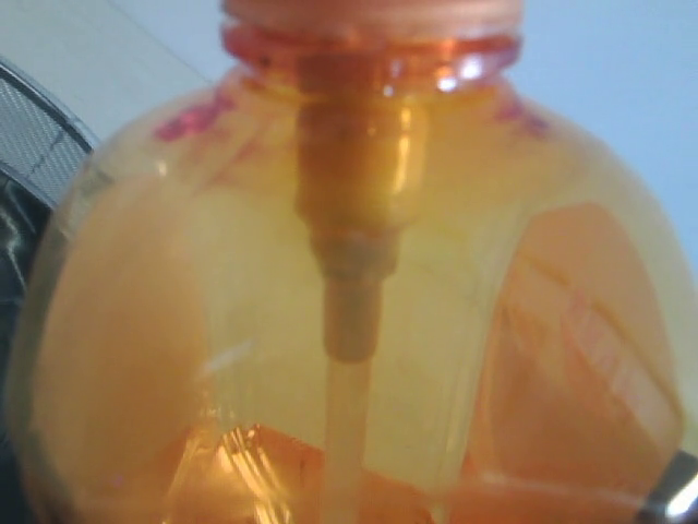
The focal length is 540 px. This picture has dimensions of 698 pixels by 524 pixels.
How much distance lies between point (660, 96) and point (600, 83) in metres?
0.047

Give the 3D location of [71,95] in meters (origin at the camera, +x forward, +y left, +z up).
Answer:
(0.358, 0.182, 0.095)

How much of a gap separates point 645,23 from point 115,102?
0.396m

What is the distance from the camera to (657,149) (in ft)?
1.473

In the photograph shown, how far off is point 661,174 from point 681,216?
1.72 inches

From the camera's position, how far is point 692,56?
0.413 m

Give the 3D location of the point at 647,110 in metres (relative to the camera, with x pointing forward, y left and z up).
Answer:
(0.437, -0.241, 0.104)

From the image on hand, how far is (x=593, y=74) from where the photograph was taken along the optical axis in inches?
17.03

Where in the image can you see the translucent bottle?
(359, 272)

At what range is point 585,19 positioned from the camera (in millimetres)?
415

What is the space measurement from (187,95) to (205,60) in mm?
46

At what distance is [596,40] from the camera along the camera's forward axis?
1.381 ft

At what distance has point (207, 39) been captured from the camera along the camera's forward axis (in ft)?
1.562

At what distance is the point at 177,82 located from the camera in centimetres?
46.7

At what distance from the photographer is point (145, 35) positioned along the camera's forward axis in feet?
1.608
